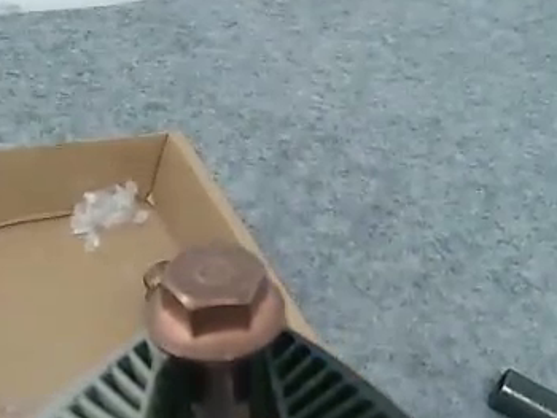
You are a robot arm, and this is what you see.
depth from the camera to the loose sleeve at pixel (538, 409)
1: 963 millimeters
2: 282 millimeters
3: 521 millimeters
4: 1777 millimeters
2: 282 millimeters
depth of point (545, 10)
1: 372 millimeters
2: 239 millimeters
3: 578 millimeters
3: 578 millimeters
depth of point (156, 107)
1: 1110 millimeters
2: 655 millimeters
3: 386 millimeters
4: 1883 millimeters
3: 386 millimeters
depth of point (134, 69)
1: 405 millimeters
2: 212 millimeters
1: 405 millimeters
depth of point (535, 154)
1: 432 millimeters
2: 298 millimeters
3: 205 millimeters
1: 432 millimeters
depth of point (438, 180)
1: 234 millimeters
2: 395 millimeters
2: 395 millimeters
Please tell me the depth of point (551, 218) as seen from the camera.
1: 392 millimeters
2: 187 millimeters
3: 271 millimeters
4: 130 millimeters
1: 392 millimeters
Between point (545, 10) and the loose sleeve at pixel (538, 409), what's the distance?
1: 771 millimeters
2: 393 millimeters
2: 393 millimeters
